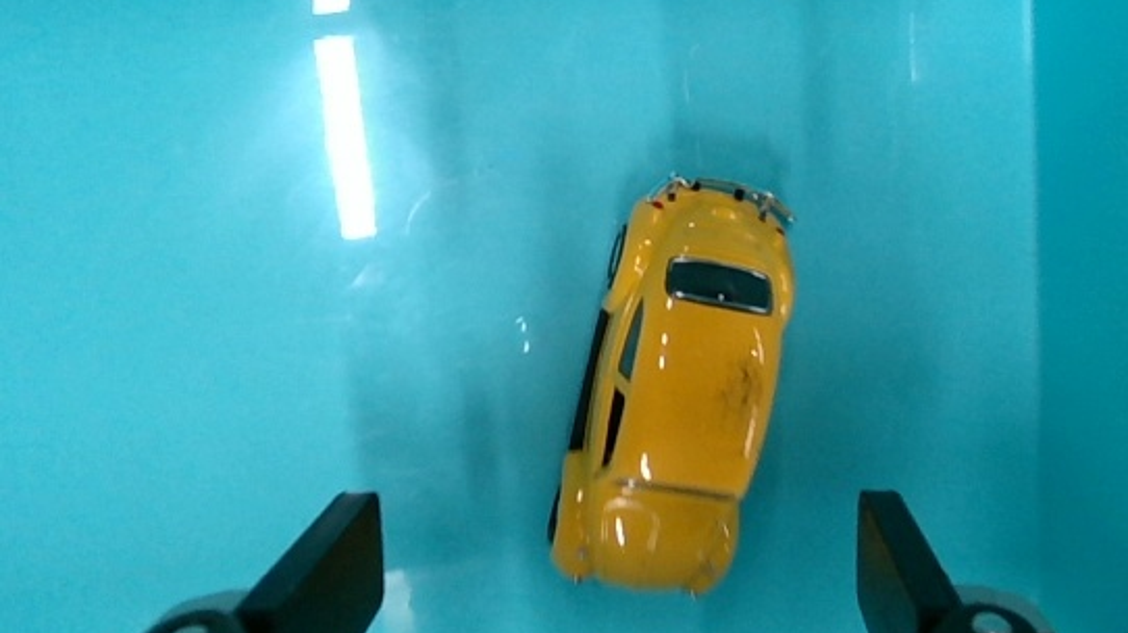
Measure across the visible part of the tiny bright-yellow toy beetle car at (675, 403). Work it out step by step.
True span ≈ 9.4 cm
Edge pixels: (631, 589), (728, 184)
Apparent span = √((728 − 631)² + (589 − 184)²) = 416 px
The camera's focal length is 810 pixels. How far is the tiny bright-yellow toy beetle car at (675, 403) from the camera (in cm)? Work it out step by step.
Depth = focal length × true span ÷ apparent span = 810 × 9.4 ÷ 416 = 18.3 cm
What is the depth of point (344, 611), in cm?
13.4
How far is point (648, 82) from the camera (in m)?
0.205
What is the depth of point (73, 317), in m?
0.187
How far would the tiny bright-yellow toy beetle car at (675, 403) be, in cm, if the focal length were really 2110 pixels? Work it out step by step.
Depth = focal length × true span ÷ apparent span = 2110 × 9.4 ÷ 416 = 47.7 cm
